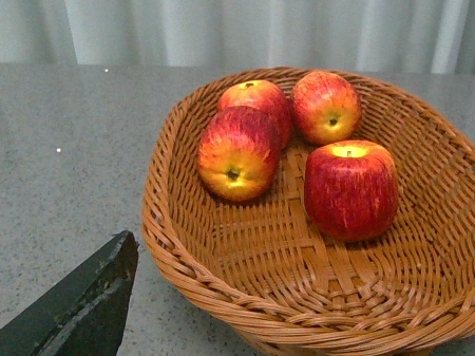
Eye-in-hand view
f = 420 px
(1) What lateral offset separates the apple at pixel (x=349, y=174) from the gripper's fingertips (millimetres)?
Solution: About 43 millimetres to the right.
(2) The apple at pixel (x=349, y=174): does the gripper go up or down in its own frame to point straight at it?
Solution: Shift down.
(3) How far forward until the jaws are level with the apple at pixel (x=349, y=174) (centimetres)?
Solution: 14.8 centimetres from the fingertips.
